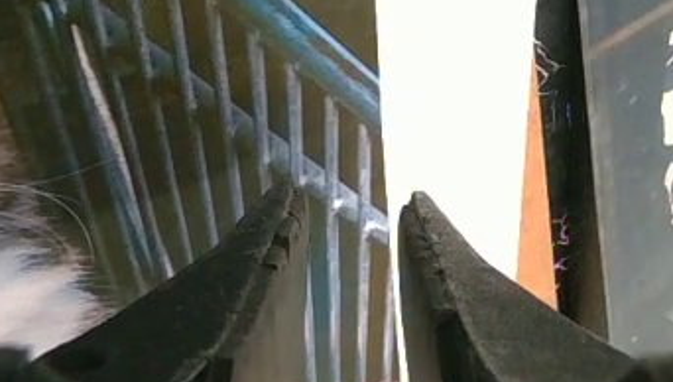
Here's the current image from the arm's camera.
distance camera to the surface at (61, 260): 0.154 m.
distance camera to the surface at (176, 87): 0.141 m.
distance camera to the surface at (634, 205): 0.254 m.
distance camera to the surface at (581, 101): 0.206 m.
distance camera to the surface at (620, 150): 0.230 m.
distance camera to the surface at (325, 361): 0.218 m.
